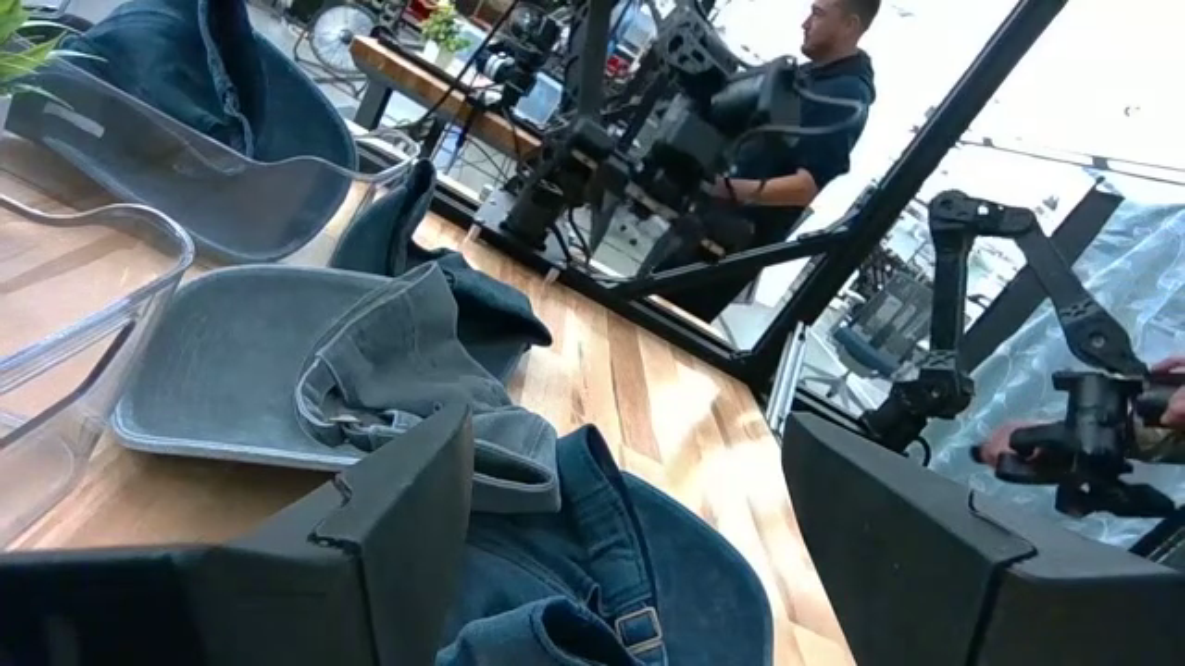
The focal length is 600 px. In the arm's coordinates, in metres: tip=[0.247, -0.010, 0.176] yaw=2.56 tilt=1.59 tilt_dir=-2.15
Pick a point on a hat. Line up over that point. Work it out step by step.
Hat: at (219, 158)
Where the gripper would land: below the image
Error right in the image ~ -0.221 m
Error up in the image ~ 0.265 m
Image right, in the arm's axes = (cos(yaw), sin(yaw)) = (cos(2.56), sin(2.56)) = (-0.836, 0.549)
Image up, in the arm's axes = (-sin(yaw), cos(yaw)) = (-0.549, -0.836)
Move = error right * image right + error up * image up = -0.221 * (-0.836, 0.549) + 0.265 * (-0.549, -0.836) = (0.039, -0.343) m
Goal = tip + move = (0.247, -0.010) + (0.039, -0.343) = (0.286, -0.353) m
Length of the move = sqrt(0.039**2 + (-0.343)**2) = 0.345 m
Already lined up (within 0.02 m)? 0.345 >= 0.02, so no
